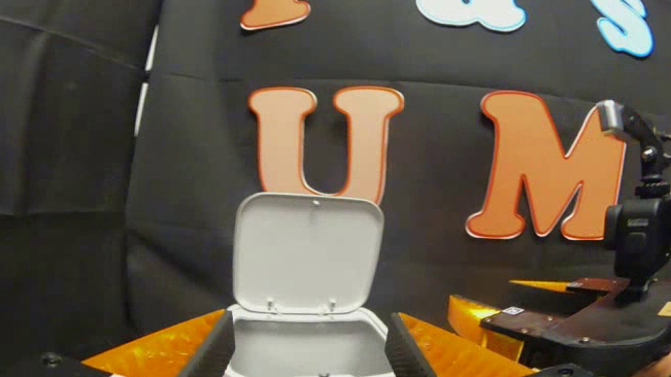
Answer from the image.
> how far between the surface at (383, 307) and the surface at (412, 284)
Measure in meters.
approx. 0.101 meters
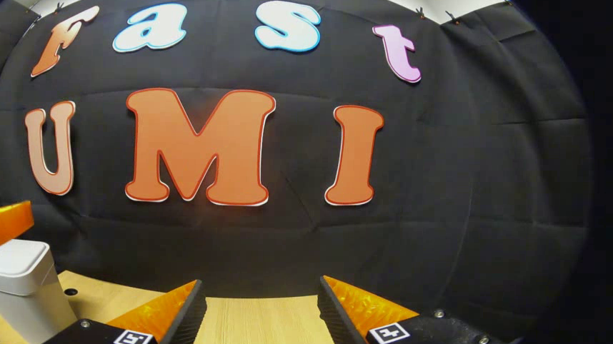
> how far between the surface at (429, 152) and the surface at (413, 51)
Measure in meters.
approx. 0.418 meters
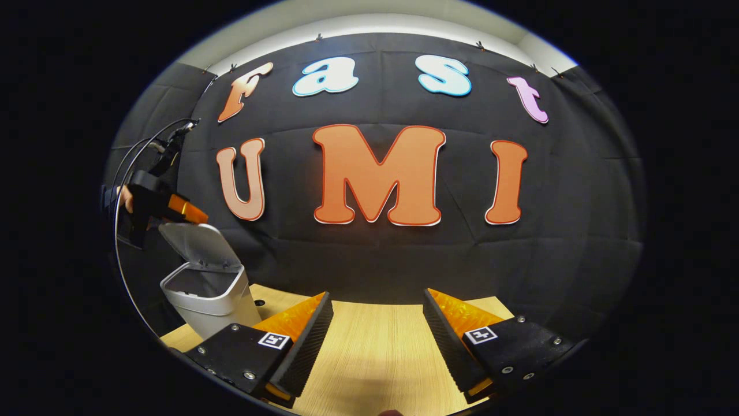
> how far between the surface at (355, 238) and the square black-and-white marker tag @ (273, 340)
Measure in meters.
approx. 0.488 meters
